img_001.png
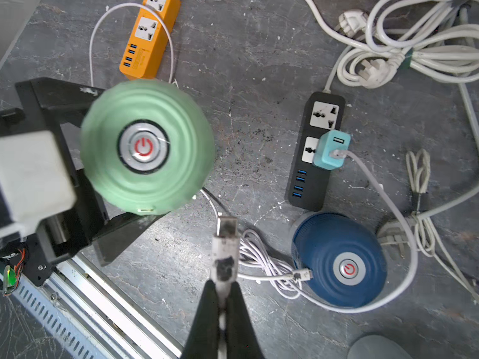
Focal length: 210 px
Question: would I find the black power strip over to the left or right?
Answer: Right.

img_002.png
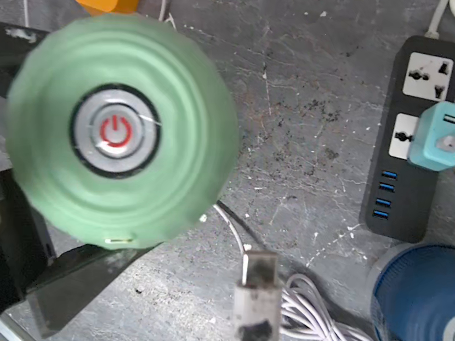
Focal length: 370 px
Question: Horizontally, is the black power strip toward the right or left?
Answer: Right.

